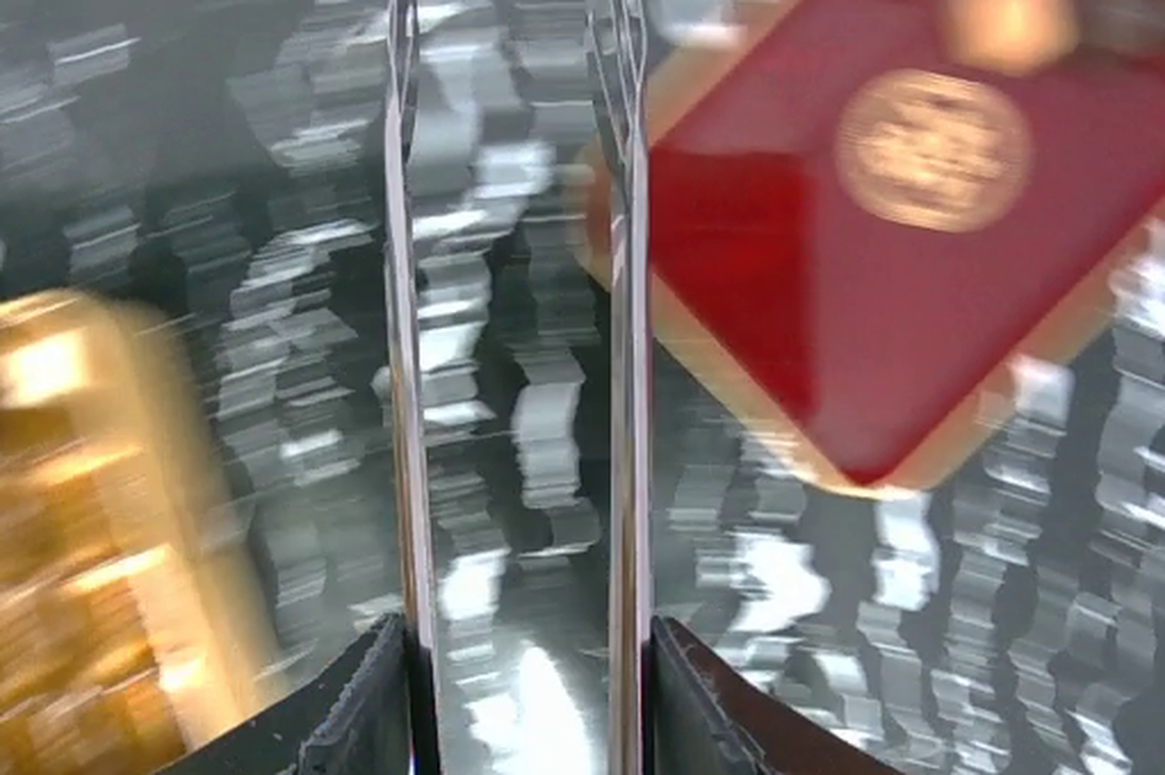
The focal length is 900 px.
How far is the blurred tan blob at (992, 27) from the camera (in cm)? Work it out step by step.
True span: about 4.9 cm
Edge pixels: (947, 27), (1077, 27)
Apparent span = 1077 - 947 = 130 px
Distance from the camera = focal length * true span / apparent span = 900 * 4.9 / 130 = 33.9 cm
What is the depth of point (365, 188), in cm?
33.5
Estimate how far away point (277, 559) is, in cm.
35.7
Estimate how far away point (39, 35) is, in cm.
32.3
